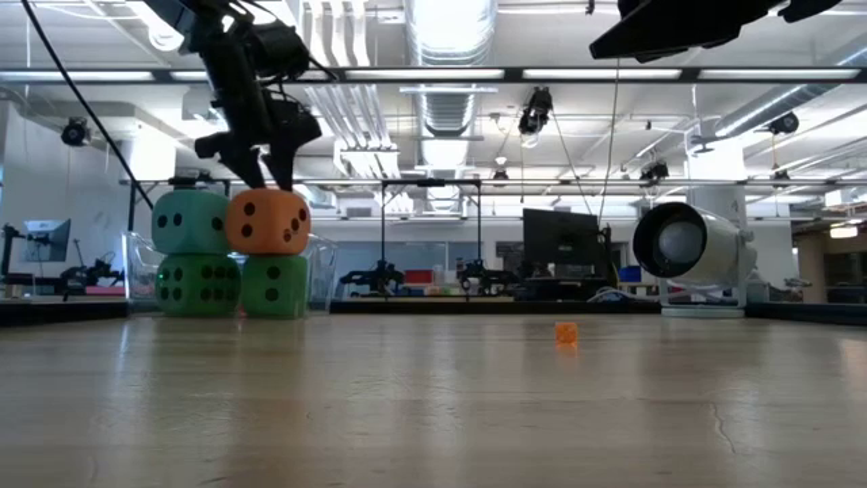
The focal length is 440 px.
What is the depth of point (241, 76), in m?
0.551
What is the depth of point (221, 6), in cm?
52.7
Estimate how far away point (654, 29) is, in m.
0.297
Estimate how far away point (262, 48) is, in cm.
57.2
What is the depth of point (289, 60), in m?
0.597
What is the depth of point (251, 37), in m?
0.577
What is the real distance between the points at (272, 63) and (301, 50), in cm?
4.7
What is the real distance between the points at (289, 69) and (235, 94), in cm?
9.2
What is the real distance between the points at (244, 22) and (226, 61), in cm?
5.5
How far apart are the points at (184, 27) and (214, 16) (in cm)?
4.6
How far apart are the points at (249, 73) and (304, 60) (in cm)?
8.6
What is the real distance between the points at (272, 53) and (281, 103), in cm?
6.6
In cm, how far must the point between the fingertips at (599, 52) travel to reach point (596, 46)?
0.4
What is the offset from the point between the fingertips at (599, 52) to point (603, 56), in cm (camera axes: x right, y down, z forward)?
0.1, 0.5, -0.4
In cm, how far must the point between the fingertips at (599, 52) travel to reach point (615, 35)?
1.4
